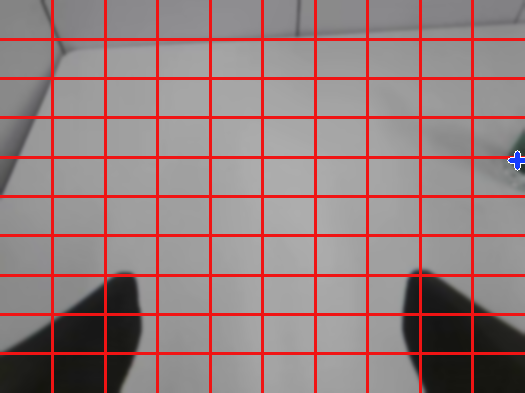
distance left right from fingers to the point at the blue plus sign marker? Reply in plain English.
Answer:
Roughly 0.276 metres right.
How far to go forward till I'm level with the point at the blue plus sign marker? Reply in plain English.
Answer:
0.331 metres in the pointing direction.
